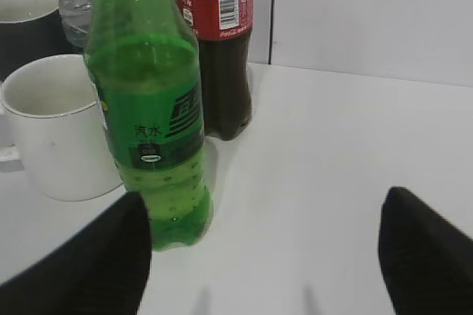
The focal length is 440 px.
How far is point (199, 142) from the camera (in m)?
0.25
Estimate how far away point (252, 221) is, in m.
0.32
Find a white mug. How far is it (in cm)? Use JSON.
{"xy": [56, 125], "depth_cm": 28.2}
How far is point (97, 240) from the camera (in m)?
0.09
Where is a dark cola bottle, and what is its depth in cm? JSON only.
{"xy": [218, 40], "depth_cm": 31.9}
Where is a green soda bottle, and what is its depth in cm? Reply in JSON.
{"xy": [148, 113], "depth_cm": 20.9}
